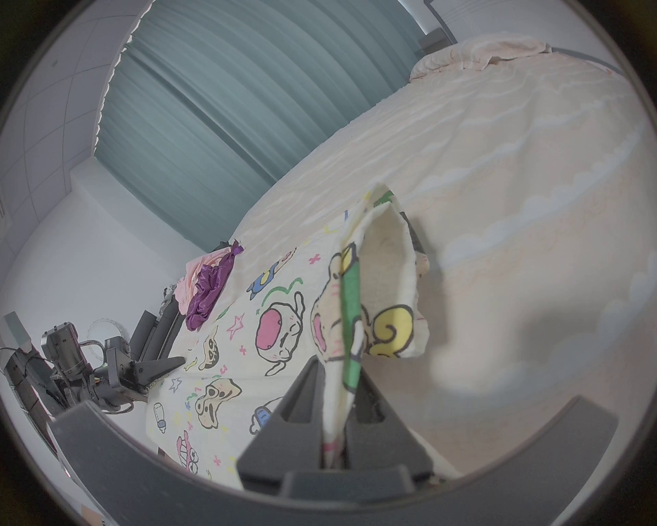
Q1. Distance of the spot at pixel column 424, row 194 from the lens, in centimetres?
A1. I'd estimate 13.7 centimetres.

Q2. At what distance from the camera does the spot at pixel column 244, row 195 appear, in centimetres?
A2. The spot at pixel column 244, row 195 sits about 161.6 centimetres away.

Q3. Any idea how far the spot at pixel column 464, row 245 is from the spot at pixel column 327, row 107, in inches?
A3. The distance is about 59.3 inches.

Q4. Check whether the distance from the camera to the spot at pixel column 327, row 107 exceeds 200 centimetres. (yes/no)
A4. No

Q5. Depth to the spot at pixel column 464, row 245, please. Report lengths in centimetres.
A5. Roughly 8.8 centimetres from the viewpoint.

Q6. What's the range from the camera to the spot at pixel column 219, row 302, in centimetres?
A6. Roughly 38.9 centimetres from the viewpoint.

